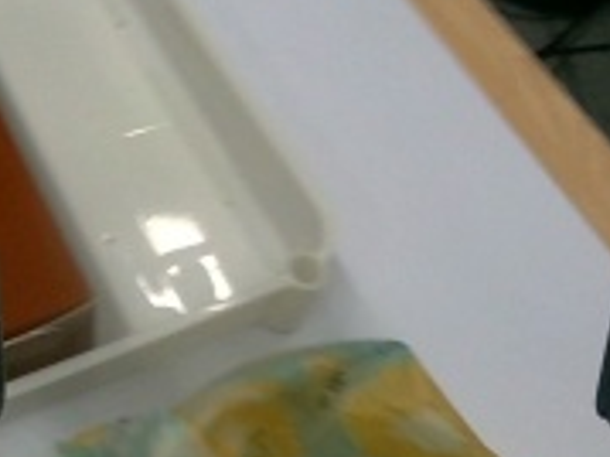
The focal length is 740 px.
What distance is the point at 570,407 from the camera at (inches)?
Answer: 12.5 inches
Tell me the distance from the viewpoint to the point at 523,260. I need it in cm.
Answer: 35.5 centimeters
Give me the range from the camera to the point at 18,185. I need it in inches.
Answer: 9.0 inches
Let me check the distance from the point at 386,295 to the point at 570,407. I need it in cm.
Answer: 8.8 centimeters
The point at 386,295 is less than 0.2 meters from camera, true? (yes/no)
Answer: no
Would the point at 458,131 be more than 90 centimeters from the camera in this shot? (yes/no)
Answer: no
